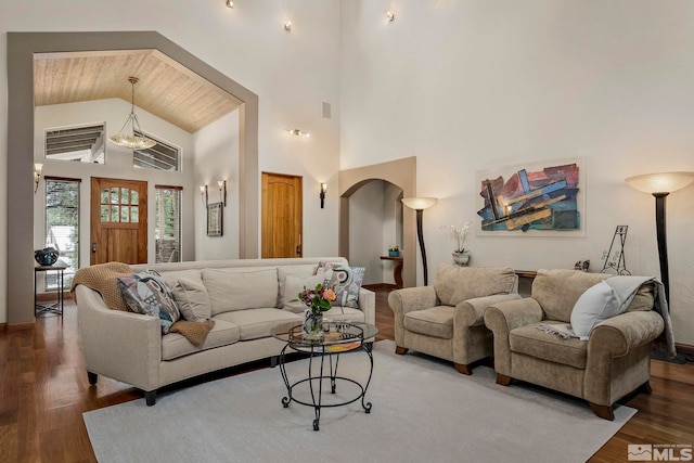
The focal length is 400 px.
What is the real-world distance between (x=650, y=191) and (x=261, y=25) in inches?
240

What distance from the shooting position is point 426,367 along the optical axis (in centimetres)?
350

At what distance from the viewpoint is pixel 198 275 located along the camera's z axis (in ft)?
12.0

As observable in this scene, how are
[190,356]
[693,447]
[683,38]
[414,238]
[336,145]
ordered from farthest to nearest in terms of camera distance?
1. [336,145]
2. [414,238]
3. [683,38]
4. [190,356]
5. [693,447]

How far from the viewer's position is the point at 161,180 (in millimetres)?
8500

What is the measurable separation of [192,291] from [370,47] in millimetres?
5665

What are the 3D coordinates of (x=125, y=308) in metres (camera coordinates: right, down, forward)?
(-1.66, 0.58, 2.98)

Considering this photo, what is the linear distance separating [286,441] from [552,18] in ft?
17.1

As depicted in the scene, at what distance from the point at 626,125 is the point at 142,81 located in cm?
717

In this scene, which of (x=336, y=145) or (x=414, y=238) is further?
(x=336, y=145)

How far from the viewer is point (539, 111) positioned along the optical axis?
15.9 ft

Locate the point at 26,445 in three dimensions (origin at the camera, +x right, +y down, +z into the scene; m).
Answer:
(-1.75, 1.17, 2.18)

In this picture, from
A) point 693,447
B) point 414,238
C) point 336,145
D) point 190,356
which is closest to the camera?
point 693,447

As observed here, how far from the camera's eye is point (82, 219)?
7461 mm

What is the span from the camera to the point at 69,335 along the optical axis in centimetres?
454

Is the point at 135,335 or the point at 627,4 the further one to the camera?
the point at 627,4

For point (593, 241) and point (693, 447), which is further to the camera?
point (593, 241)

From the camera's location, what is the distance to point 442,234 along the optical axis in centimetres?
598

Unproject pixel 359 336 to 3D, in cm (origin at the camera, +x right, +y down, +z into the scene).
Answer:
(8, 70, 264)

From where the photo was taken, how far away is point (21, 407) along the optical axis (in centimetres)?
265

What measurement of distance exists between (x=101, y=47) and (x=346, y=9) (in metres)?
4.48

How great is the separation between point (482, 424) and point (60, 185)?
803 cm

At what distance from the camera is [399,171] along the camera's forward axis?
21.6 feet
